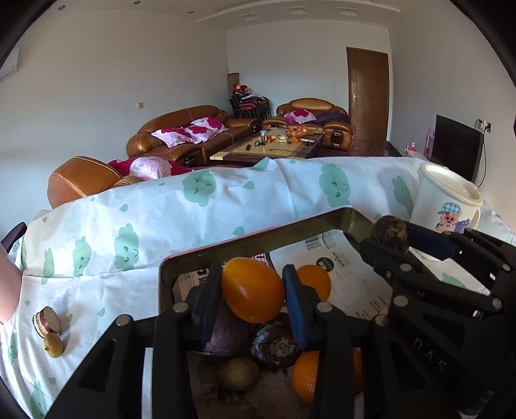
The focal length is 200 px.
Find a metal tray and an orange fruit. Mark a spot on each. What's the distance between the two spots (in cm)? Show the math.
Metal tray: at (348, 220), depth: about 20.1 cm
Orange fruit: at (253, 290), depth: about 9.1 cm
Gap across the image: about 11.1 cm
Depth gap = 20.1 - 9.1 = 11.0 cm
Total distance = sqrt(gap across the image^2 + depth gap^2) = sqrt(11.1^2 + 11.0^2) = 15.6 cm
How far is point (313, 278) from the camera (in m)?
0.141
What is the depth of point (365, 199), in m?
0.238
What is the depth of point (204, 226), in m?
0.229
